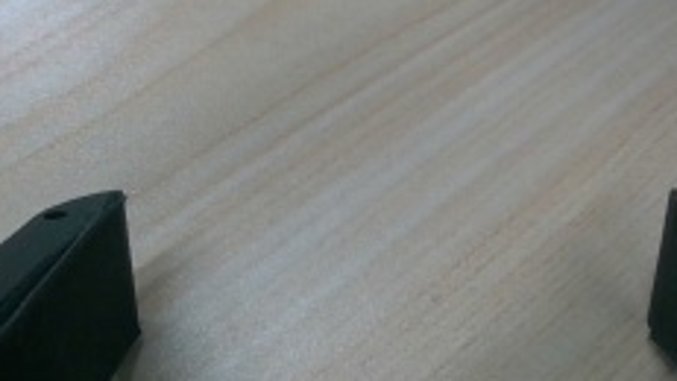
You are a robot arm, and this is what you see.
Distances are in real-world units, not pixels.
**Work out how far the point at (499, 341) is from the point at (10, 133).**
4.6 inches

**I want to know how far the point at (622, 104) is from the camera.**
5.9 inches

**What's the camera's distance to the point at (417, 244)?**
5.2 inches

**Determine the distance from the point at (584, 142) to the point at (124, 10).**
4.7 inches

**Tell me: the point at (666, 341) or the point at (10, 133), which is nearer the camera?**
The point at (666, 341)

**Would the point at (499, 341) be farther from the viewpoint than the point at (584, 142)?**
No

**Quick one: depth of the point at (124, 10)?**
6.4 inches

